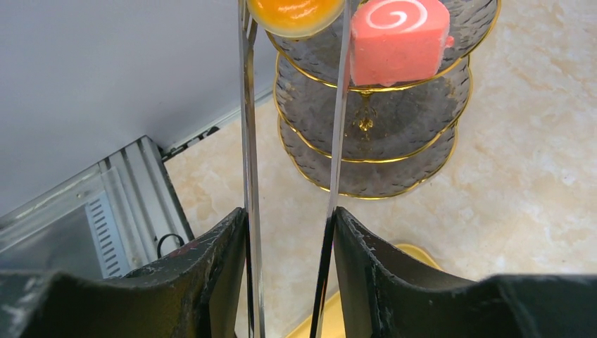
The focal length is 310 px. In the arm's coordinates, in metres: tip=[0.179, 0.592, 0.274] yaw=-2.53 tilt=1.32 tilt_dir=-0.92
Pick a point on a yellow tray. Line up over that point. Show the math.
Yellow tray: at (334, 313)
Spot straight below the gripper: (325, 275)
Offset right in the picture ≈ 0.010 m
Offset up in the picture ≈ -0.044 m
Picture right, in the arm's axes = (cos(yaw), sin(yaw)) = (cos(-2.53), sin(-2.53)) = (-0.819, -0.574)
Picture up, in the arm's axes = (-sin(yaw), cos(yaw)) = (0.574, -0.819)
Move = offset right * picture right + offset up * picture up = 0.010 * (-0.819, -0.574) + (-0.044) * (0.574, -0.819) = (-0.033, 0.030) m
Target = tip + move = (0.179, 0.592) + (-0.033, 0.030) = (0.146, 0.622) m
Distance to move = sqrt((-0.033)^2 + 0.030^2) = 0.045 m
Lined up before moving (within 0.02 m)? 0.045 >= 0.02, so no
